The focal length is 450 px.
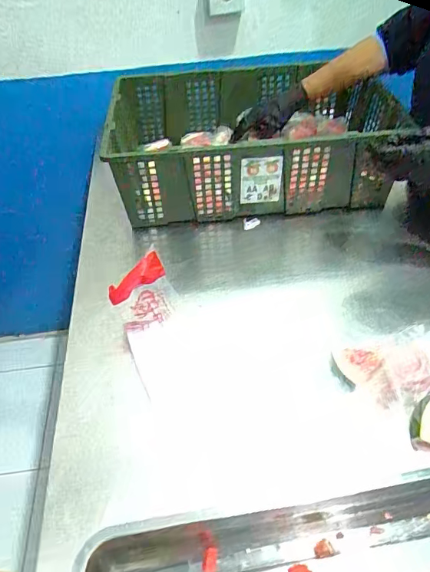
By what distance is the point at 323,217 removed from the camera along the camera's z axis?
0.884 meters

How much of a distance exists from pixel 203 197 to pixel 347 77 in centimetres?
46.3

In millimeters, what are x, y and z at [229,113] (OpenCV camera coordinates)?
(34, -414, 1077)

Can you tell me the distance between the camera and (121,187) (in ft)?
2.762

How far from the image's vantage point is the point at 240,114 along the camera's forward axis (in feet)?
3.373

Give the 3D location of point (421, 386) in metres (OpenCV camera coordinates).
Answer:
(0.259, 0.126, 0.560)

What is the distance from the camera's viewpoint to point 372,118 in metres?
0.951

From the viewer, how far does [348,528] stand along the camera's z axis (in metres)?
0.470

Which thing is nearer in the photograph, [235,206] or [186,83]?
[235,206]

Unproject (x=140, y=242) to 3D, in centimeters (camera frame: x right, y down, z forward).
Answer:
(-15.3, -9.0, 92.4)

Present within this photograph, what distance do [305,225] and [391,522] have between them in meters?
0.550

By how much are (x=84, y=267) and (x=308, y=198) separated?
48.9cm

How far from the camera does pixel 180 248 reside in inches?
36.16

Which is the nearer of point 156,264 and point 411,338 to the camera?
point 411,338

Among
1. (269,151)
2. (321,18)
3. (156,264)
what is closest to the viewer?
(156,264)

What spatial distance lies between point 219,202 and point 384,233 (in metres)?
0.318

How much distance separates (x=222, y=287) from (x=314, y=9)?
90.1cm

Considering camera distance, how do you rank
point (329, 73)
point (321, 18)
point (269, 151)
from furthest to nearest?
point (321, 18) > point (329, 73) > point (269, 151)

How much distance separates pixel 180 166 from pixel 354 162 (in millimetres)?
315

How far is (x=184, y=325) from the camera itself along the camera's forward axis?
2.266 ft

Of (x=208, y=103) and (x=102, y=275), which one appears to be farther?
(x=208, y=103)

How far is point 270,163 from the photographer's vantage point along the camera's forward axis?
79.9cm

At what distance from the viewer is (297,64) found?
3.204 feet
